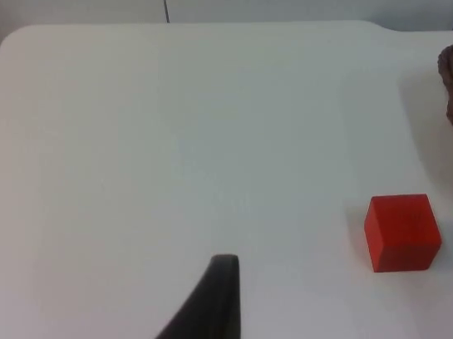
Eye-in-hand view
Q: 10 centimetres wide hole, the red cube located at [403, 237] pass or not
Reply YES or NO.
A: YES
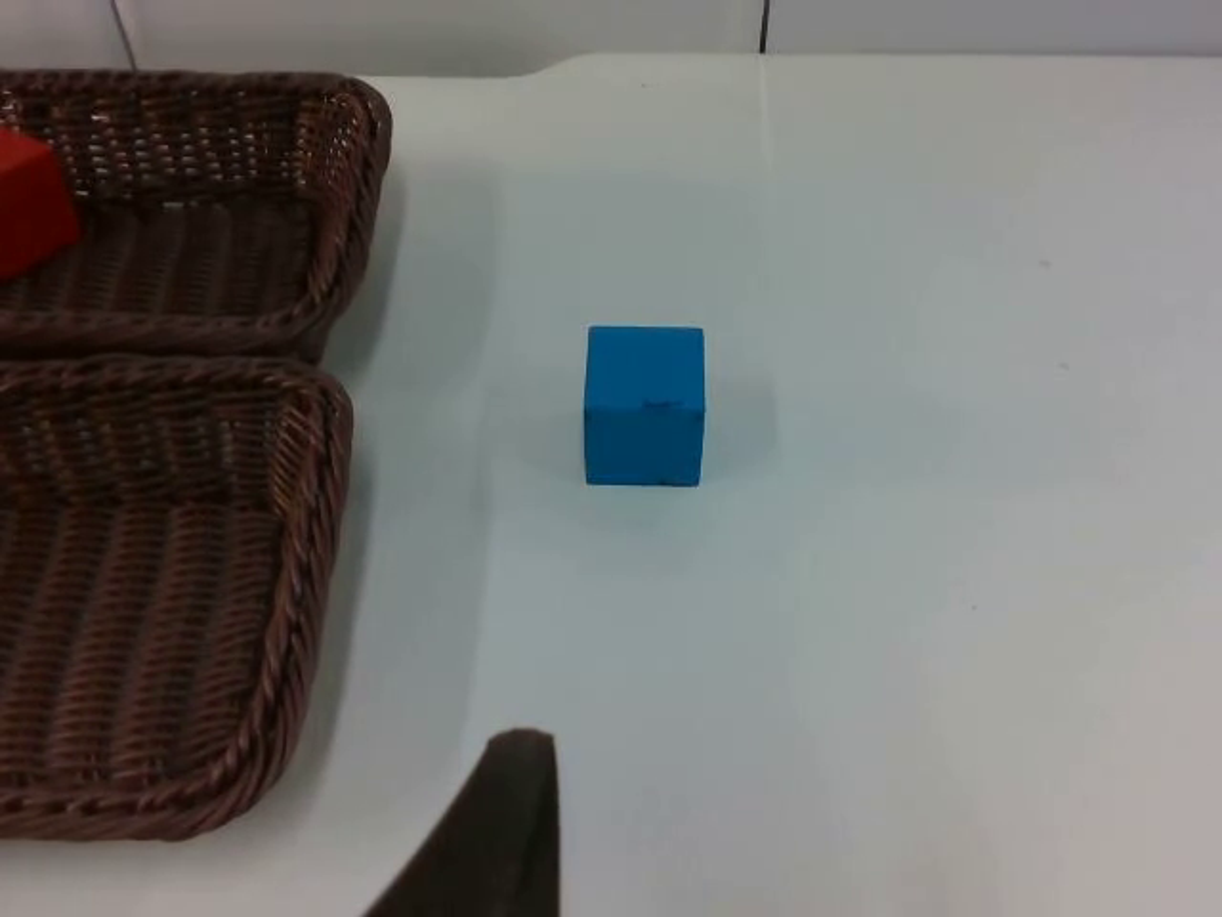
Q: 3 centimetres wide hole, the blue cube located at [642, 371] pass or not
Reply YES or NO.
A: NO
